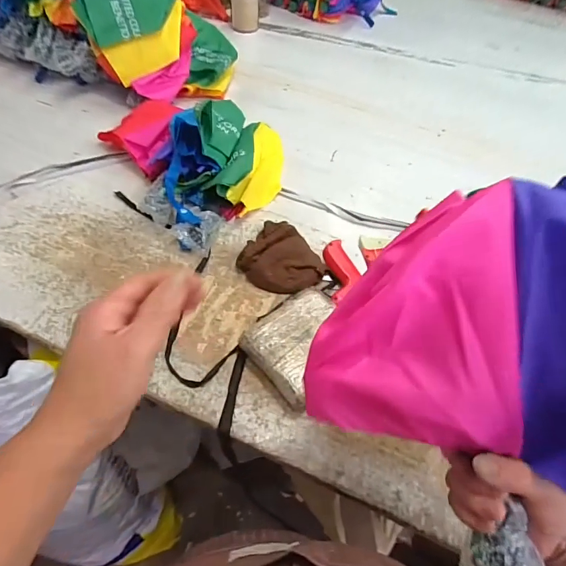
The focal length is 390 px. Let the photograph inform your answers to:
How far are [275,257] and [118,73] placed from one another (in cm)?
59.7

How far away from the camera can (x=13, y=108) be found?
906 mm

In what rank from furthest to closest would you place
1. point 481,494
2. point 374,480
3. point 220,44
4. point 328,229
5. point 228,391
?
point 220,44 > point 328,229 > point 228,391 > point 374,480 > point 481,494

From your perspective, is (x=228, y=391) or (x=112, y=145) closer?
(x=228, y=391)

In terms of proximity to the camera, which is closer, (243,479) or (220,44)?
(220,44)

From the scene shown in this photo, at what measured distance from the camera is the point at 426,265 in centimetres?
26.7

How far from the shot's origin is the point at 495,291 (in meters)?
0.256

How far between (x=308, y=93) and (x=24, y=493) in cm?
102.4

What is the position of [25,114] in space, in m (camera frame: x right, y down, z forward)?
(-0.589, -0.386, 0.896)

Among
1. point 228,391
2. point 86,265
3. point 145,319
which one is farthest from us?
point 86,265

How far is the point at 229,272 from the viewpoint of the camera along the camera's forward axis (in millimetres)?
644

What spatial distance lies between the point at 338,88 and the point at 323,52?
24.0cm

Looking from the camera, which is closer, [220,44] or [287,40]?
[220,44]

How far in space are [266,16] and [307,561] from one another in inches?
57.65

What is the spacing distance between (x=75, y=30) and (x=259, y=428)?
3.337 ft

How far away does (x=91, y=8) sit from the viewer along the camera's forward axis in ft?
2.772

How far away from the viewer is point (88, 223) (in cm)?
69.2

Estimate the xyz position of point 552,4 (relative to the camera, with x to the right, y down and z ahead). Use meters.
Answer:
(1.073, -1.107, 1.559)

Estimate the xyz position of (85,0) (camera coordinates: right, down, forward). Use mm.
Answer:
(-424, -606, 842)

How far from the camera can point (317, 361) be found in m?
0.317

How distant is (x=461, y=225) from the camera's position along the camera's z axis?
0.254 m

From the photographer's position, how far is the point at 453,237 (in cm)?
25.7

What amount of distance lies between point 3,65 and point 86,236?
673 millimetres
